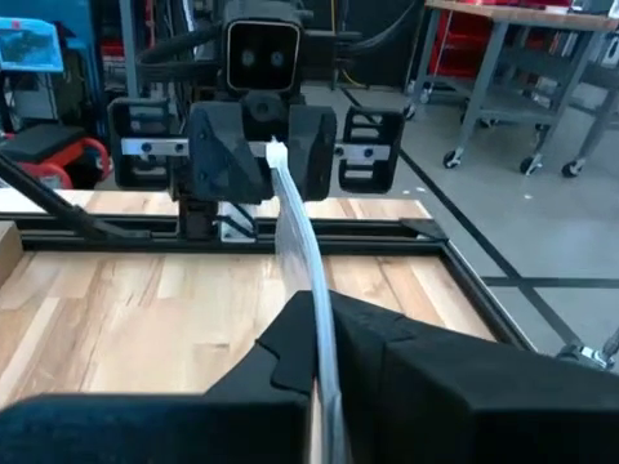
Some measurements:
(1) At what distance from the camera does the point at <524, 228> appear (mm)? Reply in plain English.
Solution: The point at <524, 228> is at a depth of 2371 mm.
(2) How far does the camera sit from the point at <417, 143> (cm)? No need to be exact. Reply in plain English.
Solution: The distance between the lens and the point at <417, 143> is 338 cm.
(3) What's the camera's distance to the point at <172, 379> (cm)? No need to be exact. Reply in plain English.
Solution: In camera coordinates, the point at <172, 379> has a depth of 40 cm.
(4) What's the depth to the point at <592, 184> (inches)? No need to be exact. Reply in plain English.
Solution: From where the picture was taken, the point at <592, 184> is about 118 in away.
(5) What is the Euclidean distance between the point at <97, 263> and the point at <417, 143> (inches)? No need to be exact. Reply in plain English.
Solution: Measured in 3D, the distance from the point at <97, 263> to the point at <417, 143> is 124 in.
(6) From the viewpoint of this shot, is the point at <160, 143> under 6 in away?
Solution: No
